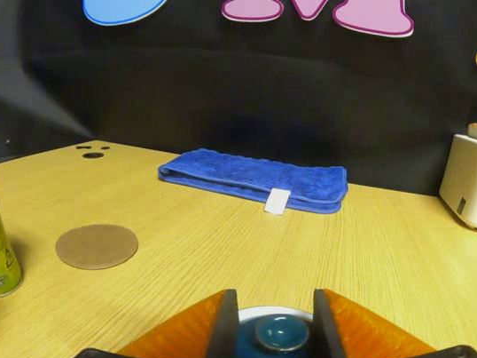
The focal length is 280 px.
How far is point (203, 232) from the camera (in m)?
0.36
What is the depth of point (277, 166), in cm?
66.5
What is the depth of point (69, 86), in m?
0.66
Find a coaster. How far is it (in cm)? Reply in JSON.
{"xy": [97, 246], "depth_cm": 26.3}
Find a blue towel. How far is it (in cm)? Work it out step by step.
Position in the image: (235, 175)
Edge pixels: (160, 167), (346, 192)
Span in pixels = sqrt((346 - 160)**2 + (192 - 167)**2) = 188 px
True span ~ 38.3 cm
Depth = focal length * true span / span in pixels = 280 * 38.3 / 188 = 57.0 cm
